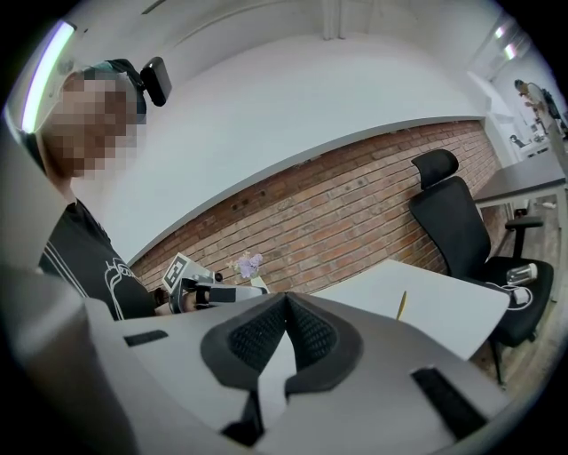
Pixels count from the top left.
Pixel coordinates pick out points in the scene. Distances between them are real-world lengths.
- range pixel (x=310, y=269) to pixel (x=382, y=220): 48.8 cm
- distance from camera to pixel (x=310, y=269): 70.5 cm
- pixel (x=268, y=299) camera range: 9.6 cm
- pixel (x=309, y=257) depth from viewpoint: 71.0 cm
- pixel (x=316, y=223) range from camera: 71.5 cm
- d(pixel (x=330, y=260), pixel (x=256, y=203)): 53.2 cm
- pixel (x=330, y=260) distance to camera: 69.0 cm
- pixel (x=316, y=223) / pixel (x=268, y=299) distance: 64.9 cm
